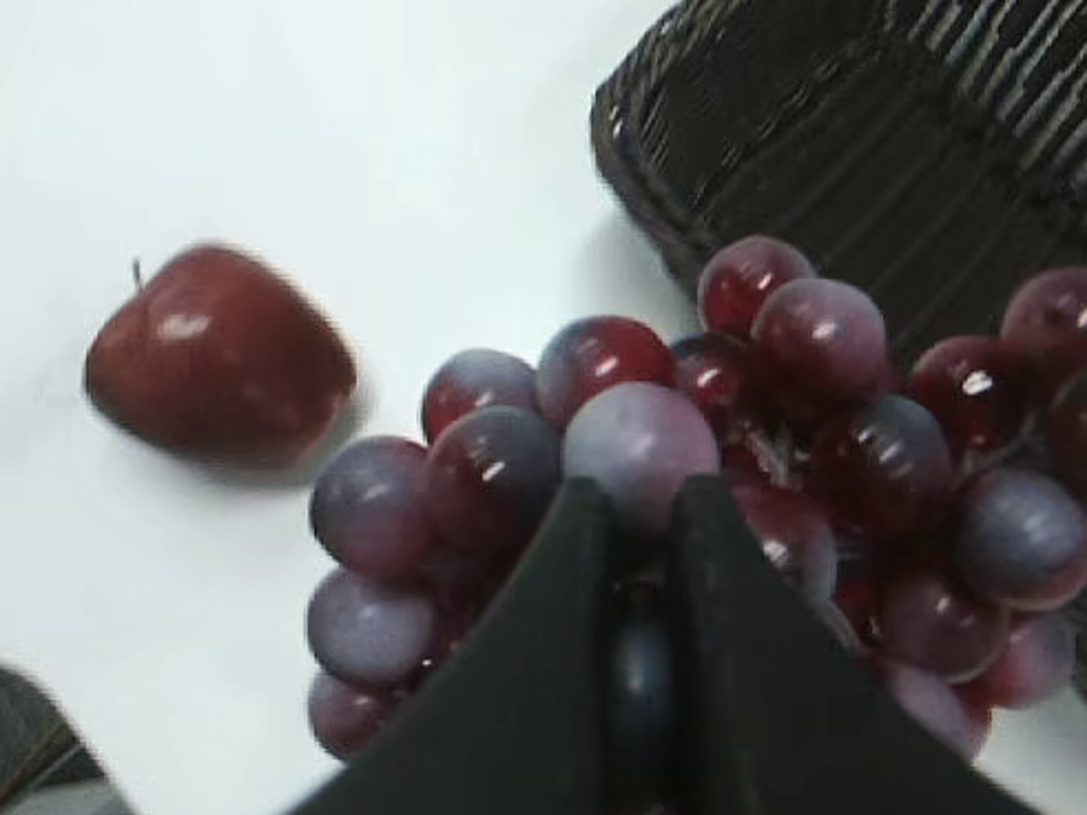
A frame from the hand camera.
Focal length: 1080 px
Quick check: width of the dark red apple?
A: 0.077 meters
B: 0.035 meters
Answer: A
